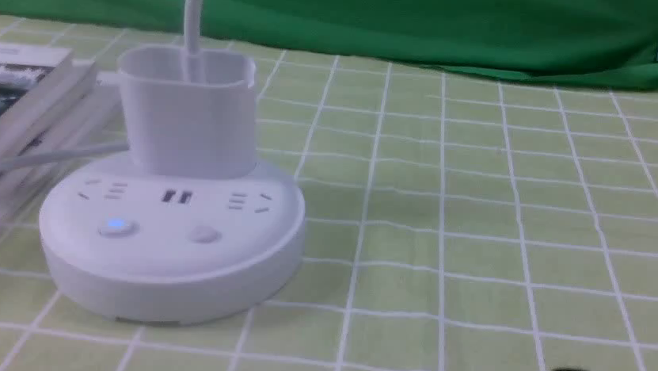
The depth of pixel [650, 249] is 426 mm.
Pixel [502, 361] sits 339 mm from the camera.
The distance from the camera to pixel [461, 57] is 648 mm.
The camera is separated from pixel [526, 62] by 638 mm.
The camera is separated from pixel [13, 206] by 433 mm.
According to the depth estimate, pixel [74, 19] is 682 mm from the camera.
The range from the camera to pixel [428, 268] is 399 mm.
